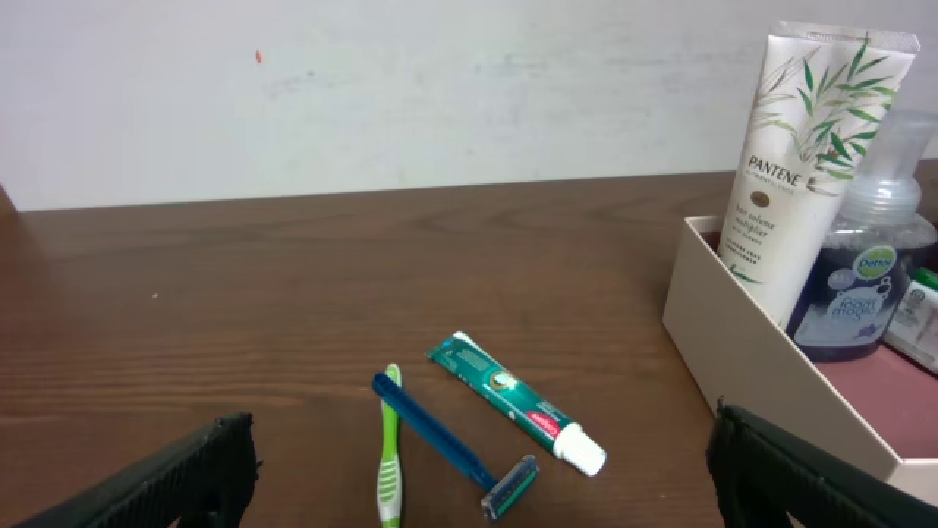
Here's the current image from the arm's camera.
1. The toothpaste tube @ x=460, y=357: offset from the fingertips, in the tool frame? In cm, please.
left by 0.8 centimeters; down by 13.1 centimeters; forward by 19.8 centimeters
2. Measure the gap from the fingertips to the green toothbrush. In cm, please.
18.3 centimeters
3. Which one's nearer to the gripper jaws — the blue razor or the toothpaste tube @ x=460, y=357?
the blue razor
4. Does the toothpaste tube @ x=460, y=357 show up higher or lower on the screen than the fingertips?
higher
